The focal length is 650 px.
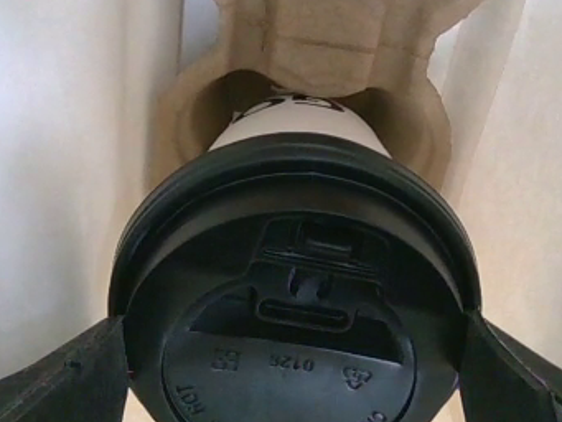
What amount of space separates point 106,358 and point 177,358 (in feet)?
0.06

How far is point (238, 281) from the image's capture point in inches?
5.10

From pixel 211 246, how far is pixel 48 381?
0.04 meters

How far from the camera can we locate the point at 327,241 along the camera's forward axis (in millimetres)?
129

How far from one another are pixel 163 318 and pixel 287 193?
0.04m

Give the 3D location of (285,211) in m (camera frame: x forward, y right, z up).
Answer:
(0.126, 0.001, 0.000)

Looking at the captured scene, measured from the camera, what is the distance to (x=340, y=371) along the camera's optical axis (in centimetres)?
13.8

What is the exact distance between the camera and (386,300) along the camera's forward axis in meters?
0.13

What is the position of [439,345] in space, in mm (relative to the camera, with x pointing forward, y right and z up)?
(137, 34, -29)

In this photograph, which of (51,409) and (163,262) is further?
(163,262)

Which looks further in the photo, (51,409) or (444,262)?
(444,262)

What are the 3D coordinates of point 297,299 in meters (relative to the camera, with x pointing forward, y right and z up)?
(0.131, 0.003, -0.018)

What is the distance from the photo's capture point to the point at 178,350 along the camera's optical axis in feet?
0.45

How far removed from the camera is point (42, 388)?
0.318 feet

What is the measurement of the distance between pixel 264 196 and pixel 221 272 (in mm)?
17

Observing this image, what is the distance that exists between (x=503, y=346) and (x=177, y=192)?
72 mm

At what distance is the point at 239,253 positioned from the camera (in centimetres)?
12.8

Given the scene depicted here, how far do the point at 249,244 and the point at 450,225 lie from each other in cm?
4.5

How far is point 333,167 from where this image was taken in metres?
0.14

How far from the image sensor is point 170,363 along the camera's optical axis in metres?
0.14
